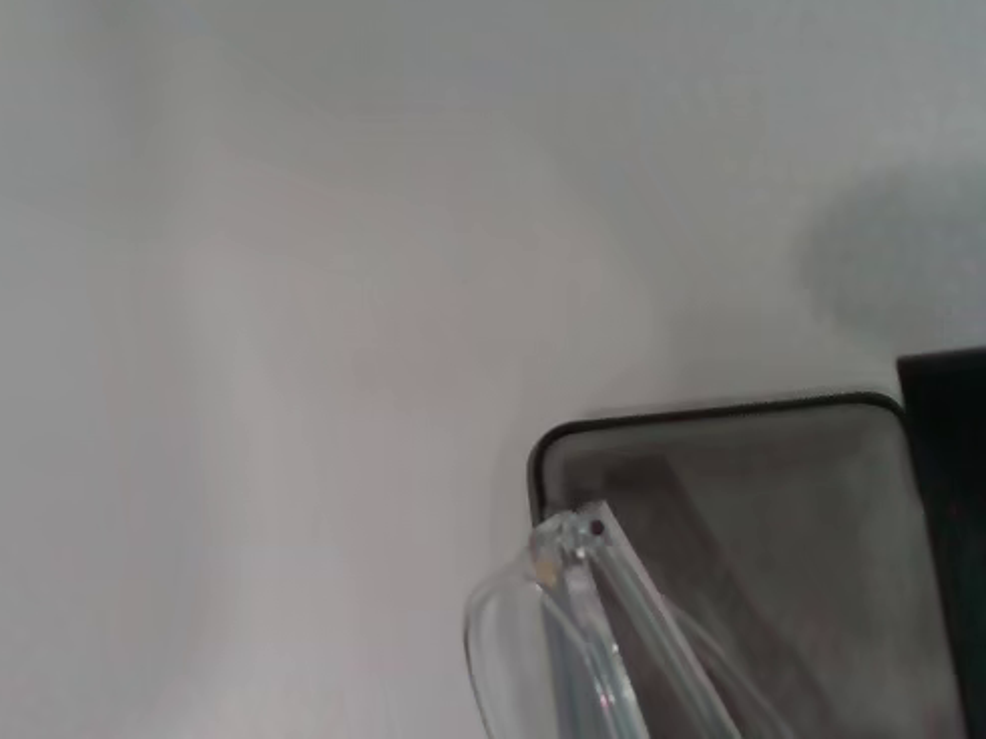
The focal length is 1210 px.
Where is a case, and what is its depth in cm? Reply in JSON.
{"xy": [746, 468], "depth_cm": 23.5}
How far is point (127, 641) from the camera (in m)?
0.244
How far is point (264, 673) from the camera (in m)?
0.241
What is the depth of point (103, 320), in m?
0.259
